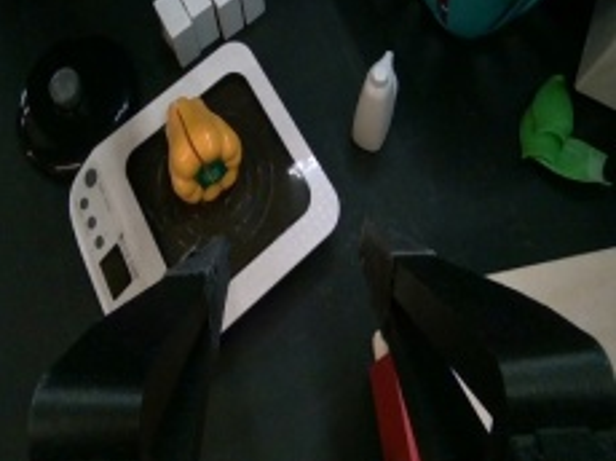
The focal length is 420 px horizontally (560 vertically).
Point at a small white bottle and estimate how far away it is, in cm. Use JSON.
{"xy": [378, 100], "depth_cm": 31.1}
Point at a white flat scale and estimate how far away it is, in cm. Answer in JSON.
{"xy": [266, 205], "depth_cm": 31.9}
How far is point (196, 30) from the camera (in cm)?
38.1
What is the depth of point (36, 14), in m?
0.42
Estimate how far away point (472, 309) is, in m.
0.09
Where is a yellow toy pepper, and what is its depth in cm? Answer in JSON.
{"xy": [196, 148], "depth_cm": 28.7}
